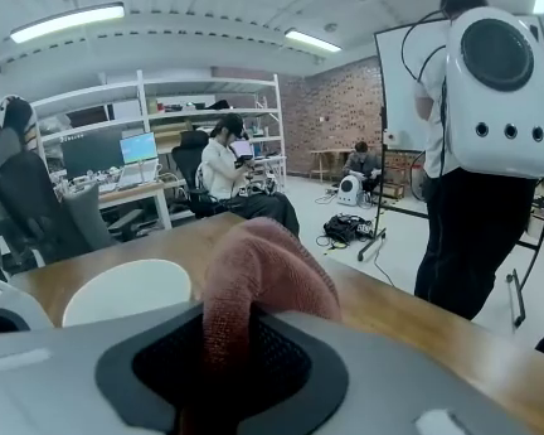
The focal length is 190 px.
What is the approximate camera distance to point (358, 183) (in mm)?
2610

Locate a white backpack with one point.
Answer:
(489, 115)

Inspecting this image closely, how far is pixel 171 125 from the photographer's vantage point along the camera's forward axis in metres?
1.917

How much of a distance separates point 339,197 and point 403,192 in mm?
1238

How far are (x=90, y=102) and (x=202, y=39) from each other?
215.4cm

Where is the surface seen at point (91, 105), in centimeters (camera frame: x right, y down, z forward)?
(-228.3, -149.1, 152.3)

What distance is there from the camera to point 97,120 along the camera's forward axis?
9.692 ft

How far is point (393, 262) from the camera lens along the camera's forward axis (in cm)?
151.5

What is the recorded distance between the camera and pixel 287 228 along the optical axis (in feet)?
4.915

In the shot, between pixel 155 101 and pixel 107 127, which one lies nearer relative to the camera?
pixel 107 127

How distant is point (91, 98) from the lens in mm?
1357

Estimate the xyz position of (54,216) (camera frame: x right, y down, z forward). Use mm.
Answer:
(-762, 7, 404)

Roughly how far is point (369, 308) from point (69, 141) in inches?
88.44

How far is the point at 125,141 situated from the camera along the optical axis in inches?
50.22

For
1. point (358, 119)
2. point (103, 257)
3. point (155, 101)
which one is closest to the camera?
point (103, 257)

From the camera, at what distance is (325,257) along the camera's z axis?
0.313m

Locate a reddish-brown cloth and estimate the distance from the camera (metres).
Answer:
[262, 269], 0.100 metres

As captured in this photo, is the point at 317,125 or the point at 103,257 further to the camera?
the point at 317,125

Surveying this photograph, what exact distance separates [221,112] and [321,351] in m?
2.640
